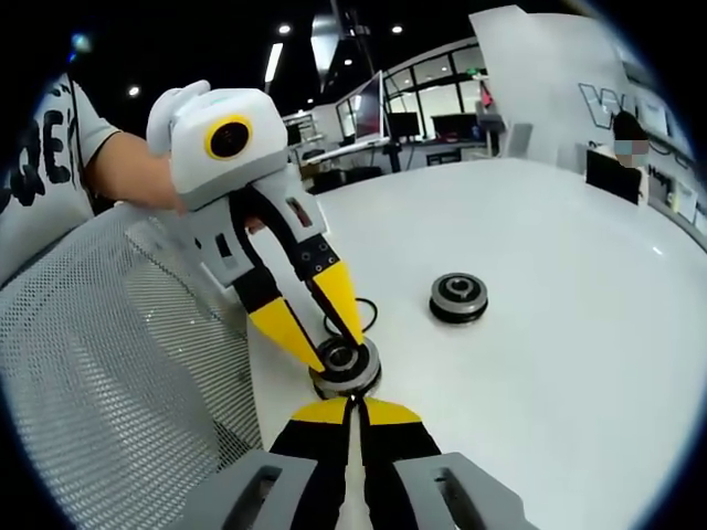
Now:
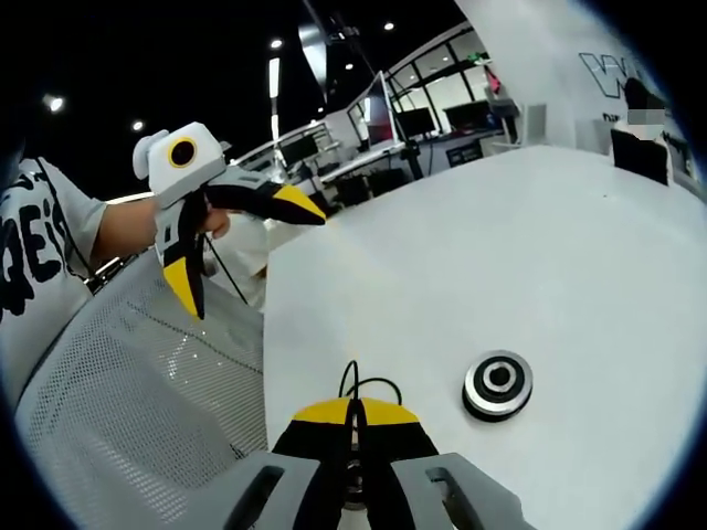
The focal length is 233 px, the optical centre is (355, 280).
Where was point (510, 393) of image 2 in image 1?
[469, 297]
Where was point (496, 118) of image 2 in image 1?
[481, 131]
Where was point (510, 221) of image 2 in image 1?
[474, 206]
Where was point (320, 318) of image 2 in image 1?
hidden
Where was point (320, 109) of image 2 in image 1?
[310, 100]
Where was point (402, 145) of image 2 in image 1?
[387, 139]
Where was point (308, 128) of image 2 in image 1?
[295, 117]
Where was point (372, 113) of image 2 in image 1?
[362, 110]
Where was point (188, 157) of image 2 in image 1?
moved
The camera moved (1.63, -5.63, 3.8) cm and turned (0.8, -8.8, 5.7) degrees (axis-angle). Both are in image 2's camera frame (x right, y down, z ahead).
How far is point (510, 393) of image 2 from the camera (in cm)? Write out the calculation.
Same point in image 1: (469, 297)
Lens distortion: too large to triangulate
Estimated depth ≈ 9.4 cm
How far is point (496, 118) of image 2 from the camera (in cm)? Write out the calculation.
Same point in image 1: (481, 131)
Lens distortion: too large to triangulate
Estimated depth ≈ 151.5 cm
